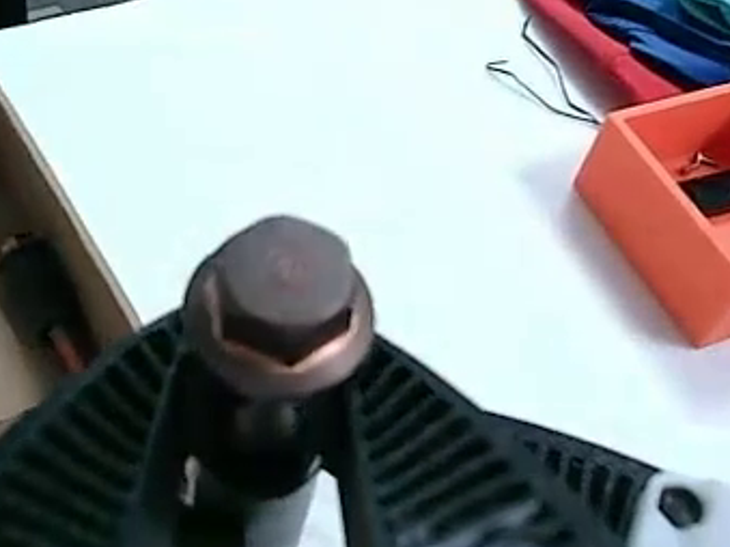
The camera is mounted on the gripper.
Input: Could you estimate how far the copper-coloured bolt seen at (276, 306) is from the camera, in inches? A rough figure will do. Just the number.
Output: 4
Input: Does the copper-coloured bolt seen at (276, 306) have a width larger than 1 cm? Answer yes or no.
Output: yes
